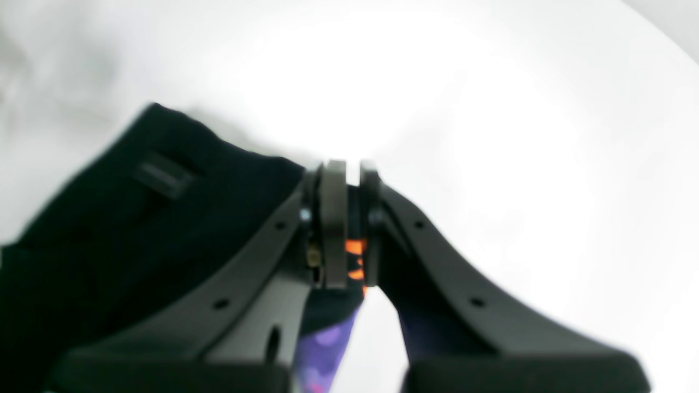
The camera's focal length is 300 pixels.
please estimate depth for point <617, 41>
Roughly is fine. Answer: 314 millimeters
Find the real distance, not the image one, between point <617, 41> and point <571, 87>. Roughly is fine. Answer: 90 millimeters
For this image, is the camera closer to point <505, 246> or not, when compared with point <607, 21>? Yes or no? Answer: yes
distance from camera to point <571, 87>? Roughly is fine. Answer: 294 millimeters
